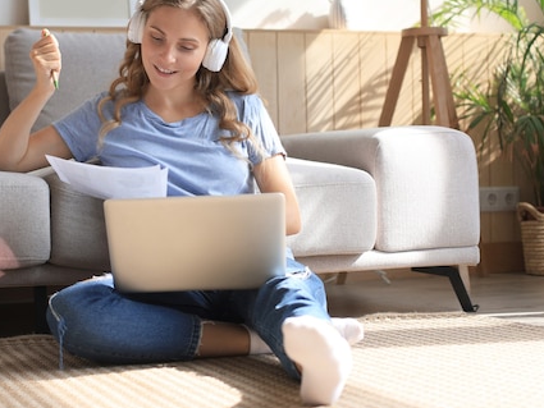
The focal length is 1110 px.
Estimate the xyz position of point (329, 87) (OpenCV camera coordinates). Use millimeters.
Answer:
(202, -409, 3909)

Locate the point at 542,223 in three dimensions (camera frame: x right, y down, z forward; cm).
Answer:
(96, 7, 397)

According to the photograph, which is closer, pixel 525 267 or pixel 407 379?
pixel 407 379

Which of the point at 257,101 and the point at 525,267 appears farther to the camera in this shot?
the point at 525,267

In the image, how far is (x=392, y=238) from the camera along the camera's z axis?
2.83m

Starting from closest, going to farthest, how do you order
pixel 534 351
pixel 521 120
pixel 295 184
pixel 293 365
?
pixel 293 365 → pixel 534 351 → pixel 295 184 → pixel 521 120

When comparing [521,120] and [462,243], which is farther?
[521,120]

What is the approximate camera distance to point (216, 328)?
2101mm

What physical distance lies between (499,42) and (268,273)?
8.28 feet

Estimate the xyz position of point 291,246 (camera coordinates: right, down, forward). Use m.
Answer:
(0.05, 0.10, 2.65)

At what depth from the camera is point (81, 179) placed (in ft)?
7.00

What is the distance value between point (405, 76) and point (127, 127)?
1.91 meters

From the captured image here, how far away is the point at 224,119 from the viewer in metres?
2.27

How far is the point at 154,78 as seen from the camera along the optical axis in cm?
219

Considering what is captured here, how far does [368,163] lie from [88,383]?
3.88 feet

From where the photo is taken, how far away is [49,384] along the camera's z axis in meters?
1.90

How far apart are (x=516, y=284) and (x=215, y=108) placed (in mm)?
1743

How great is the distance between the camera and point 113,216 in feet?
6.24

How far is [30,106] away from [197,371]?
664mm

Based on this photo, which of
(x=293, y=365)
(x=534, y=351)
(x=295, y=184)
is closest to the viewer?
(x=293, y=365)

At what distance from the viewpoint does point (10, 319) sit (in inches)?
125

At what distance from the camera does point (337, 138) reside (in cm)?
299

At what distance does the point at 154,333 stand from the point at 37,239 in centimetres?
49
